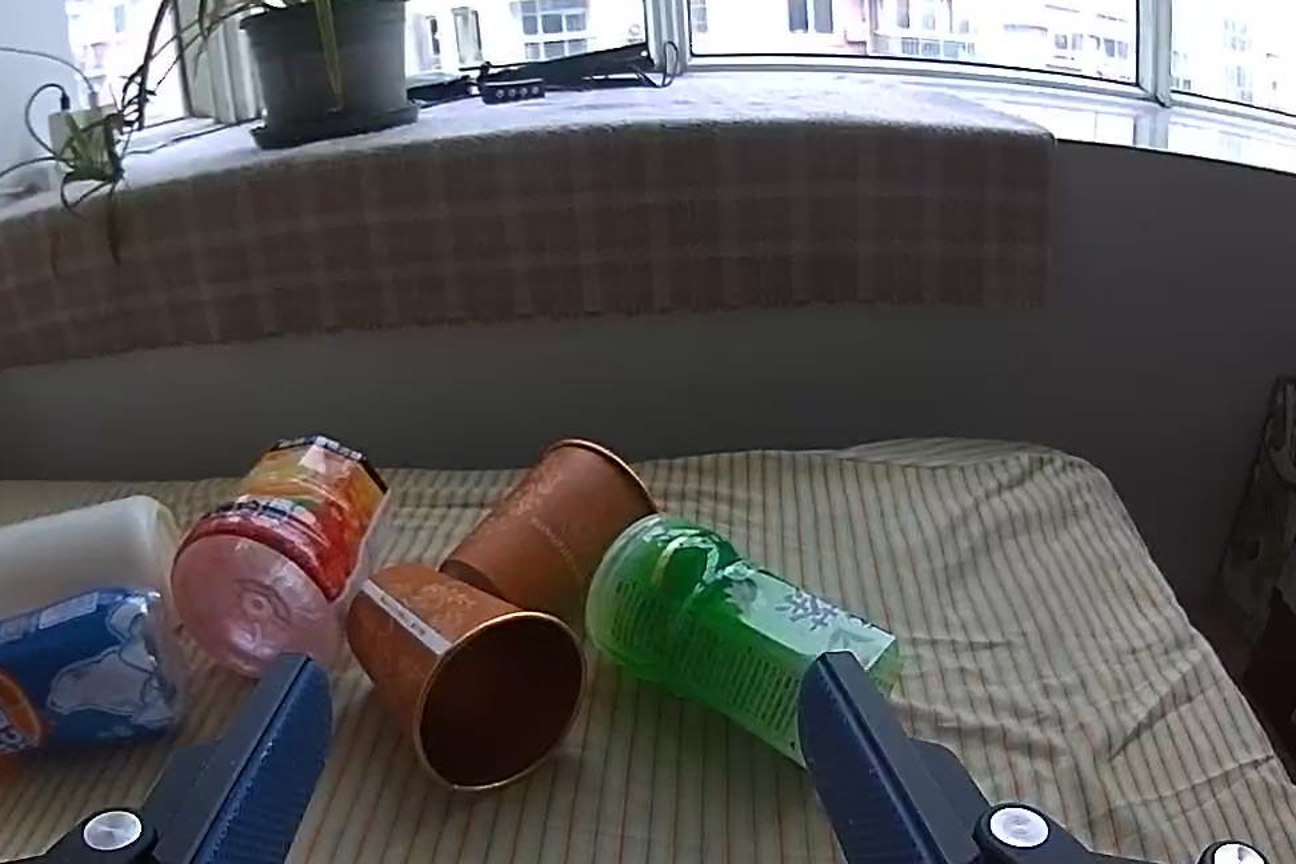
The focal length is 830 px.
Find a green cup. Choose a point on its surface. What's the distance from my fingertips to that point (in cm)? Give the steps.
Where the fingertips would meet: pixel (572, 678), depth ≈ 12.9 cm
Green cup: pixel (723, 636), depth ≈ 28.2 cm
Forward = object depth - fingertip depth = 28.2 - 12.9 = 15.3 cm
Right of the fingertips ≈ 5.4 cm
Down from the fingertips ≈ 2.9 cm
Total distance = √(forward² + right² + down²) = √(15.3² + 5.4² + 2.9²) = 16.5 cm
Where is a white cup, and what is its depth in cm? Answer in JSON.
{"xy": [83, 554], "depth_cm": 33.7}
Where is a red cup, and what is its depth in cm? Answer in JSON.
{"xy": [283, 563], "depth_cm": 31.3}
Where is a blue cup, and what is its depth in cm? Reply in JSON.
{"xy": [50, 676], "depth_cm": 27.9}
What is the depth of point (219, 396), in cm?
60.2
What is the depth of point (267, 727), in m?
0.094
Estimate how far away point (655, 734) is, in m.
0.307
